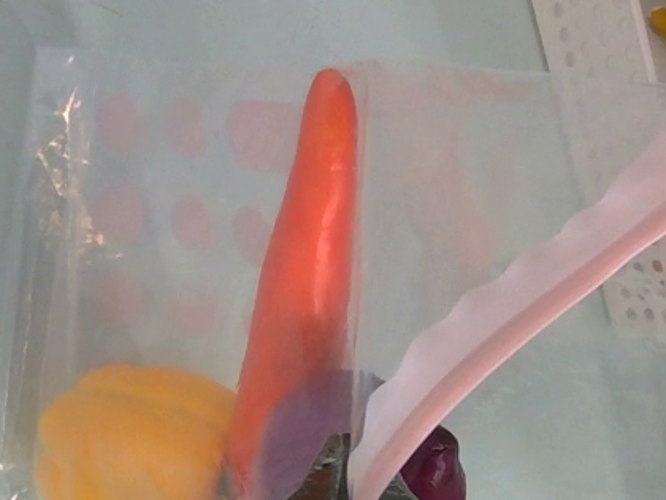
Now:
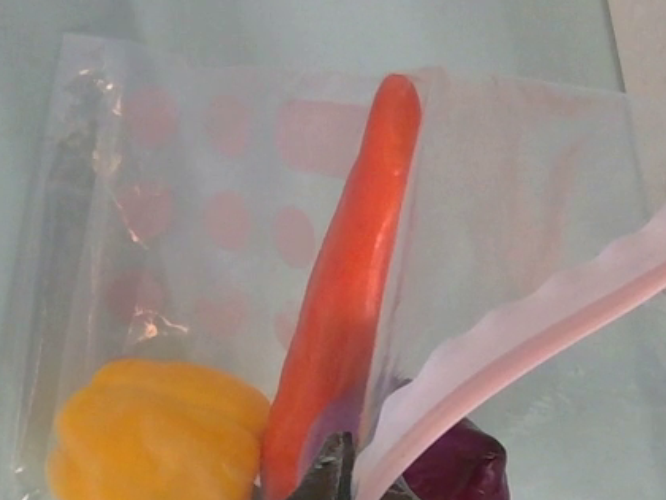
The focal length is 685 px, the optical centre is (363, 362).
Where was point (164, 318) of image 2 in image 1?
[138, 320]
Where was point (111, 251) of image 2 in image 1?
[94, 259]
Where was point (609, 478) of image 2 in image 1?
[572, 478]
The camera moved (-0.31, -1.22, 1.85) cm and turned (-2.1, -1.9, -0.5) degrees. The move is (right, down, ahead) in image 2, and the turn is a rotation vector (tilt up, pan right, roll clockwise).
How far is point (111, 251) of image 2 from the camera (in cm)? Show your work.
Same point in image 1: (94, 259)
Lens distortion: small
With the camera's turn undone = (94, 259) rotated by (2.1, 1.9, 0.5) degrees = (119, 232)
Shift in y = 232 - 251 = -19 px
Pixels from centre = 232 - 362 = -130 px
Depth = (focal length × move down - pixels from centre × move ahead) / shift = (685 × (-1.22) - (-130) × 1.85) / (-19) = (-835.7 - (-240.5)) / (-19) = -595.2 / (-19) = 31.3 cm
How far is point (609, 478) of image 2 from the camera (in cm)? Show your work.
Same point in image 1: (572, 478)
Lens distortion: small
With the camera's turn undone = (572, 478) rotated by (2.1, 1.9, 0.5) degrees = (595, 455)
Shift in y = 455 - 478 = -23 px
Pixels from centre = 455 - 362 = 93 px
Depth = (focal length × move down - pixels from centre × move ahead) / shift = (685 × (-1.22) - 93 × 1.85) / (-23) = (-835.7 - 172.05) / (-23) = -1007.75 / (-23) = 43.8 cm
